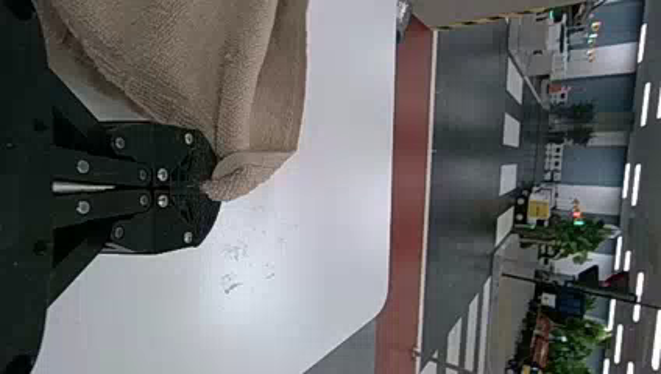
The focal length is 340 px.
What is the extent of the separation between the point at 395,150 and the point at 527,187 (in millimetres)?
8245

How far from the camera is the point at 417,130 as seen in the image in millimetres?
2694

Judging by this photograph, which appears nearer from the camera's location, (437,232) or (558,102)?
(437,232)

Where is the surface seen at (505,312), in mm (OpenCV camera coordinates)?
(3775, 2816, 7451)

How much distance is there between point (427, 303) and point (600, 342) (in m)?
11.592

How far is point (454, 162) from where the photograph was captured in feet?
11.821

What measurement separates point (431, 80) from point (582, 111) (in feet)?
41.866

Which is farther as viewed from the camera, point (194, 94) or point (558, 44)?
point (558, 44)

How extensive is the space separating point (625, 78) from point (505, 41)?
9.483m

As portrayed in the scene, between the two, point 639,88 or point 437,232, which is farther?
point 639,88

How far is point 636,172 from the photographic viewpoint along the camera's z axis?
33.465ft

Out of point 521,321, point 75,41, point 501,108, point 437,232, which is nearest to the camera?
point 75,41

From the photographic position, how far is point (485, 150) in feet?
15.958

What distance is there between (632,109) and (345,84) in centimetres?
1534.8

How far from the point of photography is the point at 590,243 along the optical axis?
7.635 m

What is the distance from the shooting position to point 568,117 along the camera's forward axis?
41.561 ft

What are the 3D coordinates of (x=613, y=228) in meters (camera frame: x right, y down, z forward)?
(8.143, 1.253, 9.825)

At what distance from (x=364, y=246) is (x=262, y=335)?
0.203m

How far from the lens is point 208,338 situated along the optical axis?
0.949 ft

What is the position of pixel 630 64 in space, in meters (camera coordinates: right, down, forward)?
(9.802, -4.022, 11.162)

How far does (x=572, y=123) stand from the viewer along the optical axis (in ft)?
41.425

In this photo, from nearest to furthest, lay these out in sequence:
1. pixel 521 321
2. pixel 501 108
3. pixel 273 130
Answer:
pixel 273 130 → pixel 501 108 → pixel 521 321

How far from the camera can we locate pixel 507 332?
25.638 ft
